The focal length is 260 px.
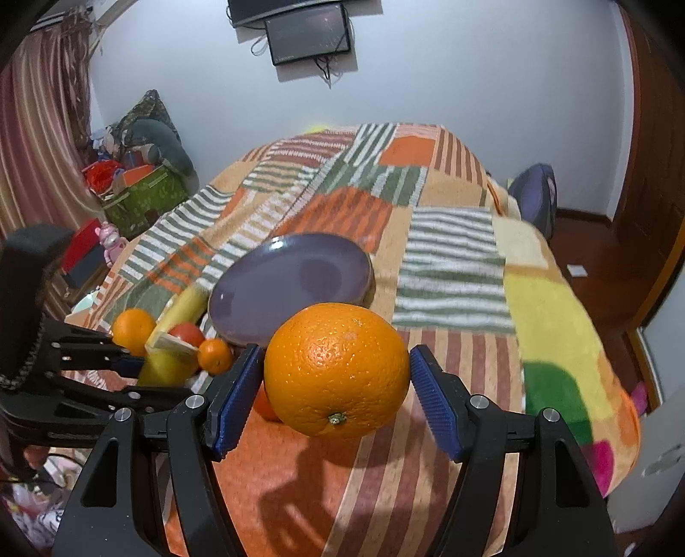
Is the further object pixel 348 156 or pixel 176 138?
pixel 176 138

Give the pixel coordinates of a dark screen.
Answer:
(308, 34)

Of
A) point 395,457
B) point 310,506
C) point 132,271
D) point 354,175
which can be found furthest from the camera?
point 354,175

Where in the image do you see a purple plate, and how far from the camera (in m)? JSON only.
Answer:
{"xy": [256, 300], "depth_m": 0.296}

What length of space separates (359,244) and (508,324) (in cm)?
20.9

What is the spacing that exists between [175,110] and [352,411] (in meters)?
1.849

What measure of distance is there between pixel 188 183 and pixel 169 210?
0.266 metres

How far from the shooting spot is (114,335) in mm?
226

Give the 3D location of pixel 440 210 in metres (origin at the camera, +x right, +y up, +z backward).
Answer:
(0.162, 0.112, -0.371)

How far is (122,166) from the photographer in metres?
1.124

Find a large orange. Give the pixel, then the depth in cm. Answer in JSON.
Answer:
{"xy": [336, 369], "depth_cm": 9.1}

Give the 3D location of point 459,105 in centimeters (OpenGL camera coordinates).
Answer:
(63.5, 91.0, -101.2)

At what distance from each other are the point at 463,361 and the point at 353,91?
4.432ft

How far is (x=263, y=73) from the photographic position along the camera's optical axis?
103.1cm

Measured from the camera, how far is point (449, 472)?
5.23 inches

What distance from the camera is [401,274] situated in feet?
0.924

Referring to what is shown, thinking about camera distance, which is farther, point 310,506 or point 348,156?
point 348,156

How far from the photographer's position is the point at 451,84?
94.3 cm

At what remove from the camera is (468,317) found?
0.236 m

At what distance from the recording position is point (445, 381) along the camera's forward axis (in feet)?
0.273
